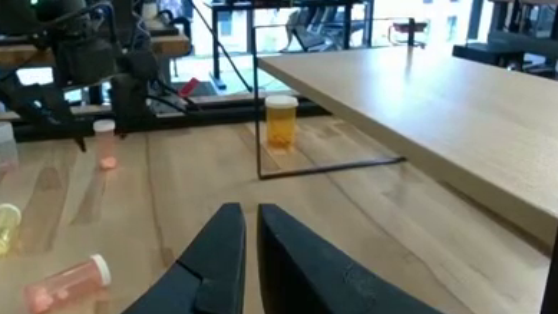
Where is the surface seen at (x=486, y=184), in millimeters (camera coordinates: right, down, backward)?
(91, 12, -221)

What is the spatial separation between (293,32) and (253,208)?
4265 millimetres

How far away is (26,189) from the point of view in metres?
0.516

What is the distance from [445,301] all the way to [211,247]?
0.331 meters

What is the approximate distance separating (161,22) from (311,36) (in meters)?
2.753

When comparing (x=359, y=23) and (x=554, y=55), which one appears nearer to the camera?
(x=554, y=55)

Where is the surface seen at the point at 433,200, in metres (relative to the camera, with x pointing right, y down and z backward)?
(0.162, 0.046, -0.523)

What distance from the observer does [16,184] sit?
20.92 inches

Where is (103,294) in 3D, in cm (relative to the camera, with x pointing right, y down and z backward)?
(-13.9, 11.0, -35.4)

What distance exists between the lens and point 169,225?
45.6cm

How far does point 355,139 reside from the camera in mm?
696

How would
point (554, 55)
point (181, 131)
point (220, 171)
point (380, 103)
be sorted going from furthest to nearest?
point (554, 55) → point (181, 131) → point (220, 171) → point (380, 103)

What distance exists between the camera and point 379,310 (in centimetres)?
6.3

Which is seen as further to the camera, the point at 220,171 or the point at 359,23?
the point at 359,23

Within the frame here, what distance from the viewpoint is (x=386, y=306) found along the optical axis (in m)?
0.064

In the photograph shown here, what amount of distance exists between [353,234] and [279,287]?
1.234ft

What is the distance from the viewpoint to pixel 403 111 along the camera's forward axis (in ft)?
1.067

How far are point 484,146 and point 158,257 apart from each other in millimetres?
276

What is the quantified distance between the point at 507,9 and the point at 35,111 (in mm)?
4024

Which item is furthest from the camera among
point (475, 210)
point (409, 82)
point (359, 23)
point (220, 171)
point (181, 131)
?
point (359, 23)

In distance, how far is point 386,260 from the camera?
0.416 metres

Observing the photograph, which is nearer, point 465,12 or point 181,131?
point 181,131

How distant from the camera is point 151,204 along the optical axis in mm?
496
